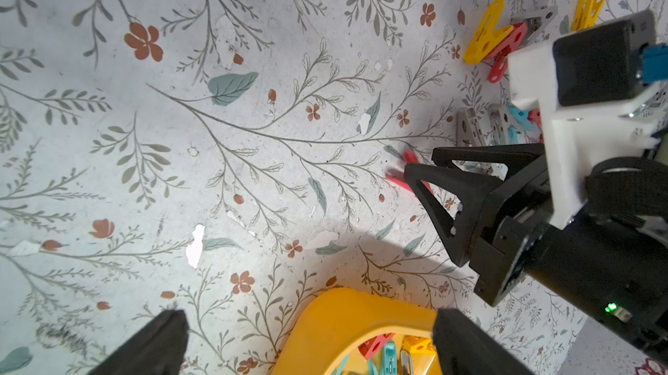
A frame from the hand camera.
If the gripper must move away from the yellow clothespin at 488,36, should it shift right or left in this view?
left
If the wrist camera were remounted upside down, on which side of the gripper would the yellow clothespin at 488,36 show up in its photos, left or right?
left
